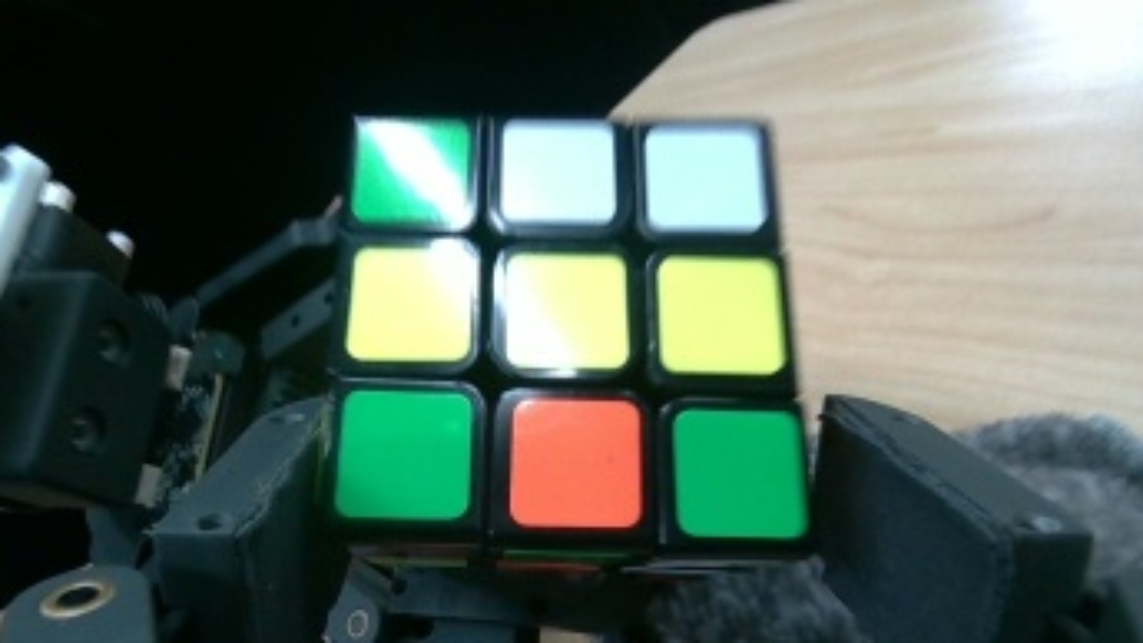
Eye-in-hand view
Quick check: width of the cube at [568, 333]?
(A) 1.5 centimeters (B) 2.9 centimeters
(A)
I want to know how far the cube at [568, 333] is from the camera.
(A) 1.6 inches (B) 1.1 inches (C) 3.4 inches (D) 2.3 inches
(C)
